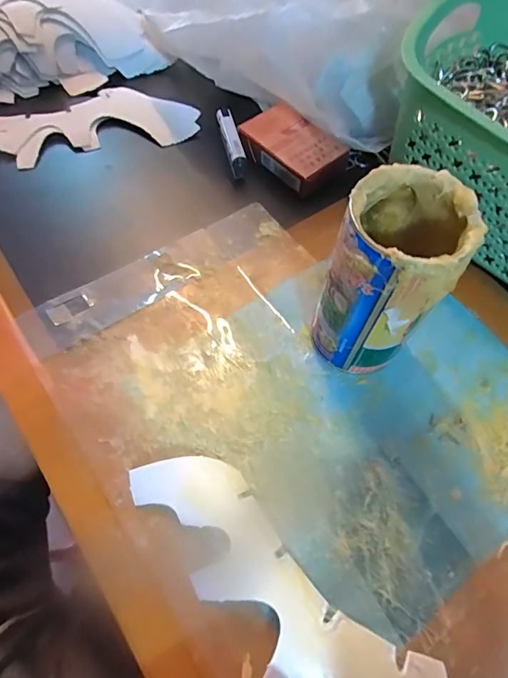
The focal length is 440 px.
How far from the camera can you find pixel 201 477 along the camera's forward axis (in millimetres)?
260

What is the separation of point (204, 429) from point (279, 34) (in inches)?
11.40

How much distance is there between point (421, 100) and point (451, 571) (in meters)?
0.298

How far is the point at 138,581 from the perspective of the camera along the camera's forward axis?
24.1 centimetres

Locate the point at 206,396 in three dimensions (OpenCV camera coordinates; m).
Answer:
(-0.032, 0.038, 0.293)

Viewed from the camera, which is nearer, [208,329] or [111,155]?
[208,329]

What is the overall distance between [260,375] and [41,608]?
30.2 cm

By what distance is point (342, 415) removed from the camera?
11.45 inches

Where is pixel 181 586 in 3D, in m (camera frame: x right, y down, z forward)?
(-0.040, 0.135, 0.240)

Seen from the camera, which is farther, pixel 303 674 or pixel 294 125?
pixel 294 125

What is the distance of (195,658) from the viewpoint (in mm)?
225

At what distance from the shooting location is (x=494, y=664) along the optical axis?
228 mm

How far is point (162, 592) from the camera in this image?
0.238 metres

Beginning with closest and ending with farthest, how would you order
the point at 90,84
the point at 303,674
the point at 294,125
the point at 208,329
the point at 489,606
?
1. the point at 303,674
2. the point at 489,606
3. the point at 208,329
4. the point at 294,125
5. the point at 90,84

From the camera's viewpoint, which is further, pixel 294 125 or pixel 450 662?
pixel 294 125

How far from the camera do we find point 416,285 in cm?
21.4

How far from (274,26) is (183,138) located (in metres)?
0.138

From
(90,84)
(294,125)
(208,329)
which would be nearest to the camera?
(208,329)

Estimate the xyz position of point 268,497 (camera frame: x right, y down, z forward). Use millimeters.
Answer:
(9, 94, 261)

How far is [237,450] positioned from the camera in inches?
10.83

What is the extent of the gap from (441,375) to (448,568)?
4.80 inches

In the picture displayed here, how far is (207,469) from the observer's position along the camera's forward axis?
0.865 feet

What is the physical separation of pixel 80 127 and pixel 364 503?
406 mm
